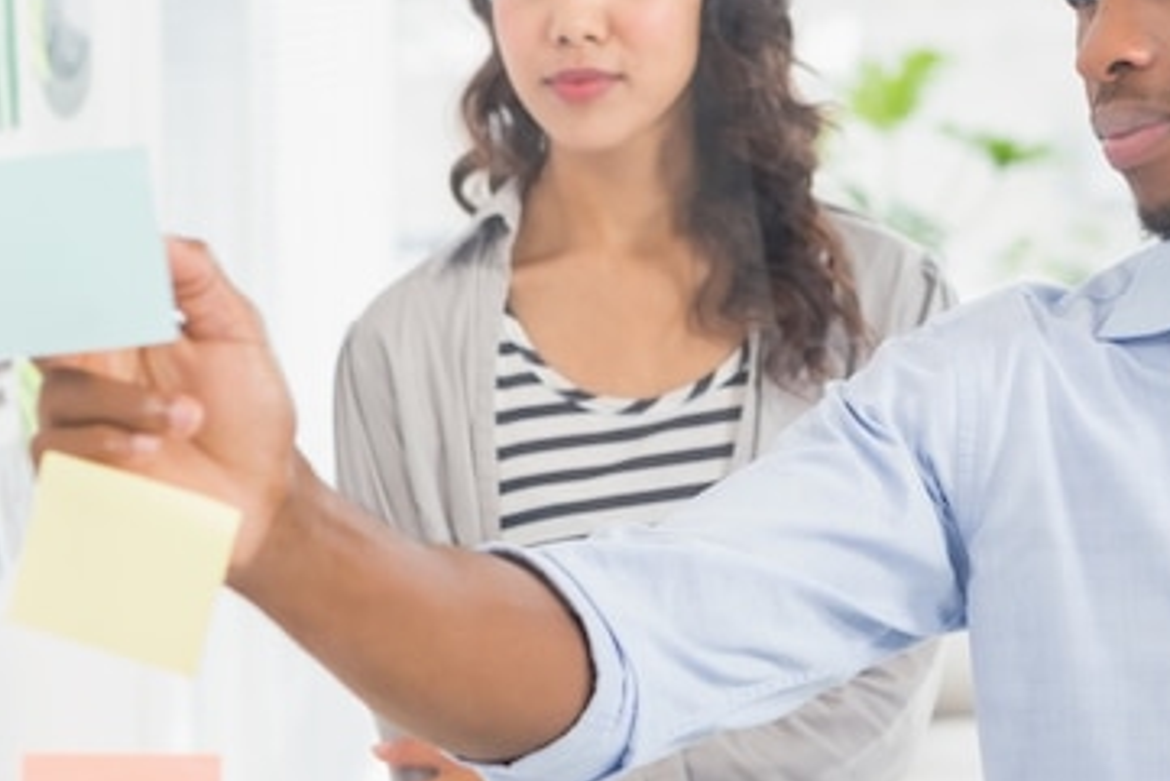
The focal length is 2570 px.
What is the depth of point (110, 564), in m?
0.82
